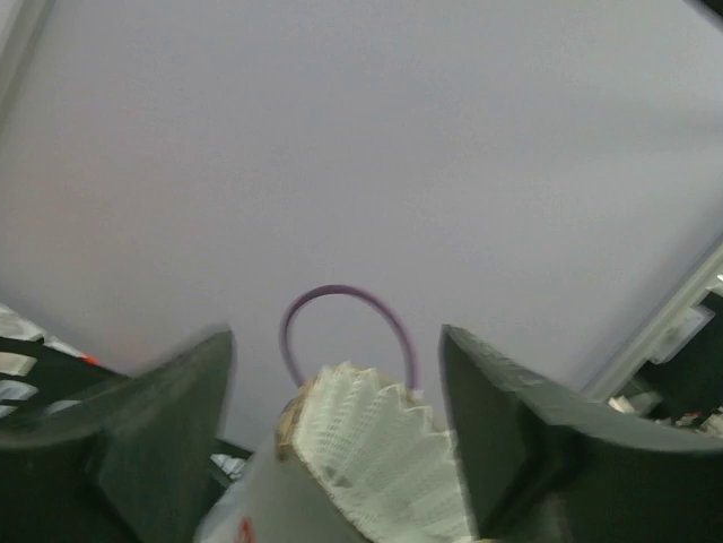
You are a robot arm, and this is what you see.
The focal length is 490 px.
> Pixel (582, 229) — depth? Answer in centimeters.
75.0cm
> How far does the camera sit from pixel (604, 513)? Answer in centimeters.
7.0cm
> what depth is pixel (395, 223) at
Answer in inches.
29.8in
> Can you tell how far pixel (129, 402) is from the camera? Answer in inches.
3.6in
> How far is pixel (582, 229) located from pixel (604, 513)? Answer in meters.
0.750m
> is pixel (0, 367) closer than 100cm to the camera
Yes
